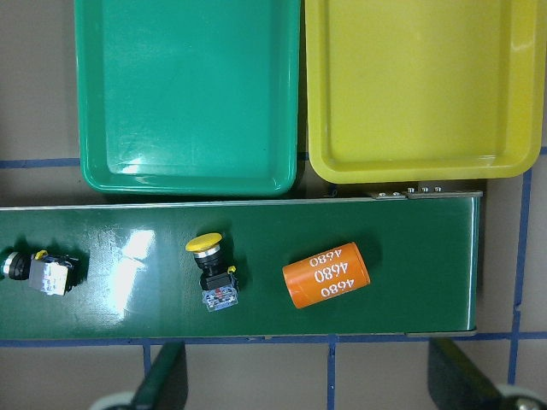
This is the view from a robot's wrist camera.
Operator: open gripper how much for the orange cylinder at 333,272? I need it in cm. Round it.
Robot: 5
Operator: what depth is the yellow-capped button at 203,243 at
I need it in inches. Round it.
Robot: 16
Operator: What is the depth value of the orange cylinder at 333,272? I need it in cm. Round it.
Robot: 40
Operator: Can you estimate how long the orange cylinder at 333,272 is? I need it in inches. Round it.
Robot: 3
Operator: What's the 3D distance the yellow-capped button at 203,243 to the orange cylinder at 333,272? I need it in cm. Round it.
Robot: 14
